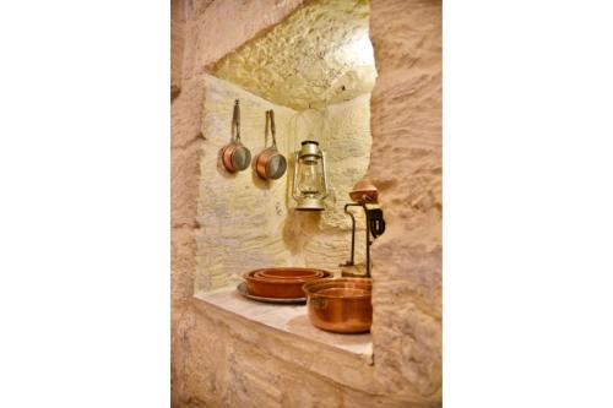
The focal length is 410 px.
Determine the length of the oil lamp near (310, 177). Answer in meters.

Maybe 0.25 metres.

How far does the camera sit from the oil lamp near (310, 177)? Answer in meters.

The depth is 1.45 metres.

